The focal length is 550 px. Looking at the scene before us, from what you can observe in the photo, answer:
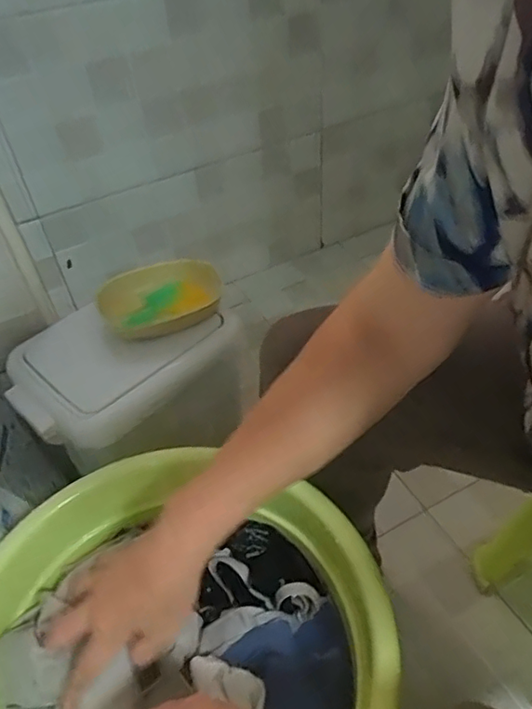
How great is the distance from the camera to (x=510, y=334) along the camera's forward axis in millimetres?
539

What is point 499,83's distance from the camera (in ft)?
0.815

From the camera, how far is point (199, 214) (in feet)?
3.862

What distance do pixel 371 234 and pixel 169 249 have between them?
513 millimetres

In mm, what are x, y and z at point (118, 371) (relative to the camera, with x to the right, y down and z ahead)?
(-165, 19, 609)

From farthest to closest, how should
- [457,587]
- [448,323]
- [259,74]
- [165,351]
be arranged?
[259,74]
[457,587]
[165,351]
[448,323]

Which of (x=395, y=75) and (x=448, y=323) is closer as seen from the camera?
(x=448, y=323)

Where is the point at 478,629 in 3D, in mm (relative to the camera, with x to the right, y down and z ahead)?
(284, 368, 730)

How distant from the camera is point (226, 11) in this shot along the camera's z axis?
0.962m

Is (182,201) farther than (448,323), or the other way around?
(182,201)

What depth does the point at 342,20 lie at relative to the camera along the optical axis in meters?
1.063

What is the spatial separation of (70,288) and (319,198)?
60.5 cm

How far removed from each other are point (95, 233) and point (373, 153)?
0.669 metres

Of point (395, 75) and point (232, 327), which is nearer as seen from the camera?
point (232, 327)

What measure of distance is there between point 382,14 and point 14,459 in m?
1.064

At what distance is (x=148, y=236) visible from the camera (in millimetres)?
1140

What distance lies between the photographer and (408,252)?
0.342 m

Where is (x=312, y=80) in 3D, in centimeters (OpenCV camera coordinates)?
(9.6, -56.0, 111.4)

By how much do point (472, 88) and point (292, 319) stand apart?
0.917 ft

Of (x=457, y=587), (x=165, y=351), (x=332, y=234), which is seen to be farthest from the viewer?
(x=332, y=234)

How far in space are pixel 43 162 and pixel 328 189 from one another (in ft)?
2.097

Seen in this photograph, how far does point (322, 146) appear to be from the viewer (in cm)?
122.6

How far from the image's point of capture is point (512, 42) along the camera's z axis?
24.0 cm
